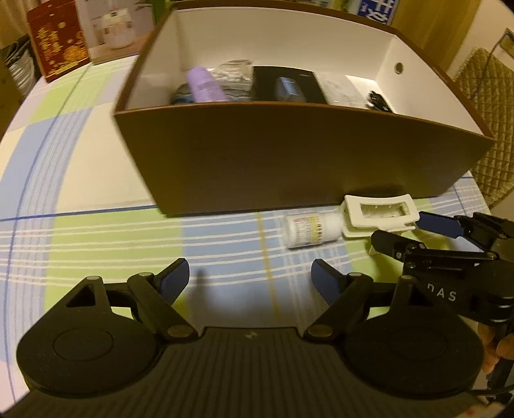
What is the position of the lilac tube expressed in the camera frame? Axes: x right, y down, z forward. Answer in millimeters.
(-47, -126, 230)
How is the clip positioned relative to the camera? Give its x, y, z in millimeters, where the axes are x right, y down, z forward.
(125, 10, 210)
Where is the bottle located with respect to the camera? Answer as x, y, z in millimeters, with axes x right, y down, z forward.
(46, 22, 187)
